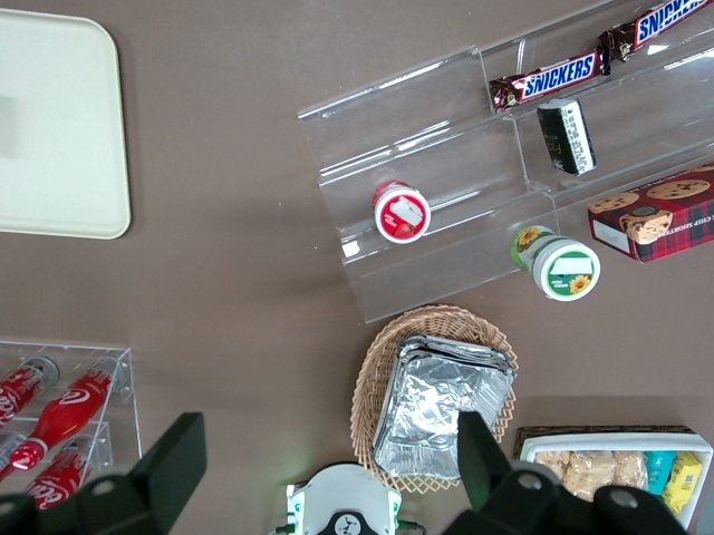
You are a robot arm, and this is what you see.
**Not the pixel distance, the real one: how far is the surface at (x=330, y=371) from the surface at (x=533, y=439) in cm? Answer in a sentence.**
Taking depth into account, the surface at (x=330, y=371) and the surface at (x=533, y=439) are 32.3 centimeters apart.

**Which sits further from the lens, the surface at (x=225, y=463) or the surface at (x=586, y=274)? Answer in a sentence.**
Between the surface at (x=586, y=274) and the surface at (x=225, y=463), the more distant from the lens is the surface at (x=225, y=463).

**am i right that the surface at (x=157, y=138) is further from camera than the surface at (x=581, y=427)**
no

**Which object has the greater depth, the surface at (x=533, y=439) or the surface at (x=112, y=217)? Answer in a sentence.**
Between the surface at (x=533, y=439) and the surface at (x=112, y=217), the object deeper in the scene is the surface at (x=533, y=439).

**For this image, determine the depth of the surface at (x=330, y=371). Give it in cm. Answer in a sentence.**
In this image, the depth of the surface at (x=330, y=371) is roughly 64.9 centimeters.

